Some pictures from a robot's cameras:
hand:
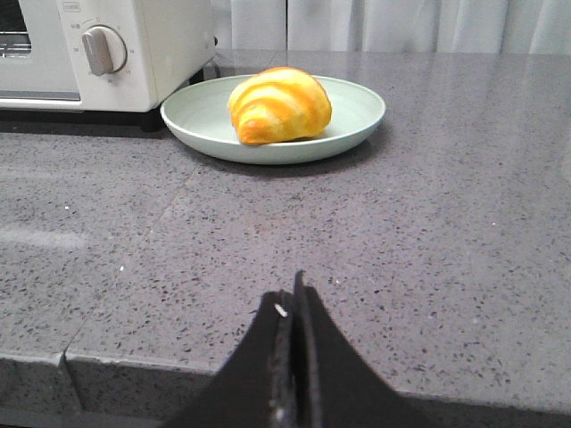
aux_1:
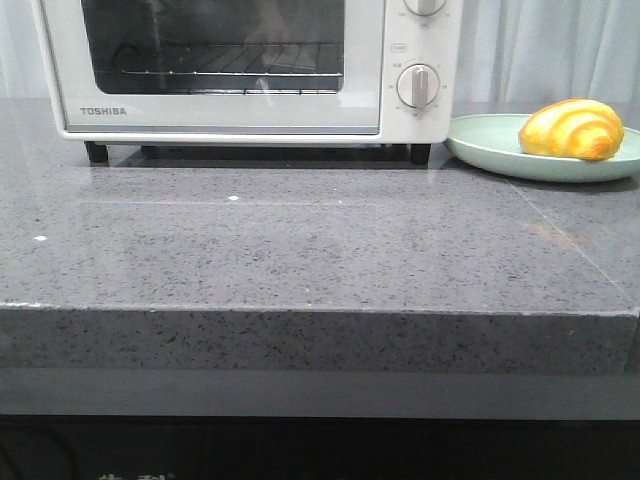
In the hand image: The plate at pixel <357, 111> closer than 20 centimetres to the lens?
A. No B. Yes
A.
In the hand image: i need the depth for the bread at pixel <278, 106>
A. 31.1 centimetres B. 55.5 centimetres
A.
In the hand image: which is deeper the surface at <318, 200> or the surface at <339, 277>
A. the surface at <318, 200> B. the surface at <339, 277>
A.
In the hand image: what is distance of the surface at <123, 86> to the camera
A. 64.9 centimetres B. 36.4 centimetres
B.
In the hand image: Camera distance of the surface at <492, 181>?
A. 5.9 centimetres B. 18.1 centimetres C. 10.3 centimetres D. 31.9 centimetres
D.
